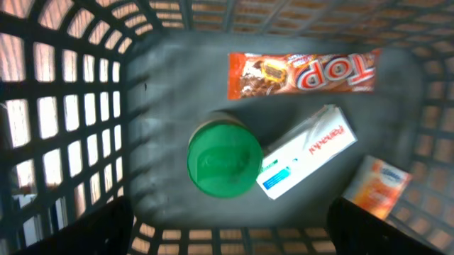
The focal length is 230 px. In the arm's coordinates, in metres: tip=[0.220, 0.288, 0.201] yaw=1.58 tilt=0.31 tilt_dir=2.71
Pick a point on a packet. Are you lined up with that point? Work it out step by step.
Packet: pixel (291, 74)
Going straight down, the gripper lands at: (211, 147)
Gap right in the image ≈ 0.091 m
Gap up in the image ≈ 0.065 m
Image right, in the arm's axes = (cos(yaw), sin(yaw)) = (cos(1.58), sin(1.58)) = (-0.009, 1.000)
Image up, in the arm's axes = (-sin(yaw), cos(yaw)) = (-1.000, -0.009)
Move = gap right · image right + gap up · image up = 0.091 · (-0.009, 1.000) + 0.065 · (-1.000, -0.009) = (-0.066, 0.090) m
Goal = tip + move = (0.220, 0.288) + (-0.066, 0.090) = (0.154, 0.378) m
Distance to move = √((-0.066)² + 0.090²) = 0.112 m
Lined up (within 0.02 m)? 0.112 ≥ 0.02, so no
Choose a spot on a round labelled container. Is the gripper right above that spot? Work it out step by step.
Round labelled container: pixel (224, 149)
Going straight down, the gripper lands at: (211, 147)
Gap right in the image ≈ 0.010 m
Gap up in the image ≈ -0.001 m
Image right, in the arm's axes = (cos(yaw), sin(yaw)) = (cos(1.58), sin(1.58)) = (-0.009, 1.000)
Image up, in the arm's axes = (-sin(yaw), cos(yaw)) = (-1.000, -0.009)
Move = gap right · image right + gap up · image up = 0.010 · (-0.009, 1.000) + (-0.001) · (-1.000, -0.009) = (0.001, 0.010) m
Goal = tip + move = (0.220, 0.288) + (0.001, 0.010) = (0.221, 0.298) m
Distance to move = √(0.001² + 0.010²) = 0.010 m
Lined up (within 0.02 m)? 0.010 < 0.02, so yes
